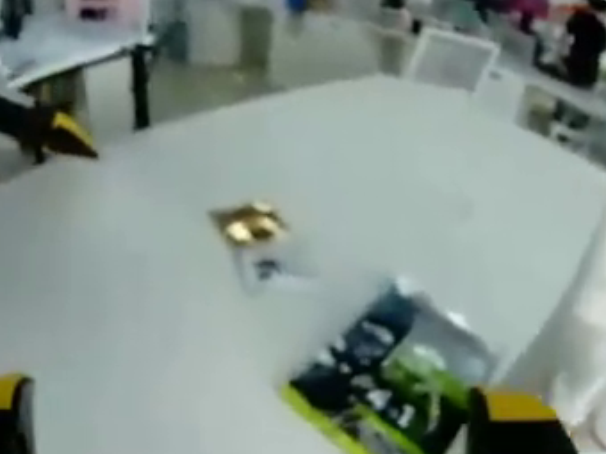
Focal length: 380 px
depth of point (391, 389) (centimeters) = 24.4
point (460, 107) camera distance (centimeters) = 87.6
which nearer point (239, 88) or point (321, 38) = point (321, 38)
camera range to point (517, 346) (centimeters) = 28.8
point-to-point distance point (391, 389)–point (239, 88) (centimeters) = 295.5
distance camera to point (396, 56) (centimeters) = 240.3
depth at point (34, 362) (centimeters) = 21.1
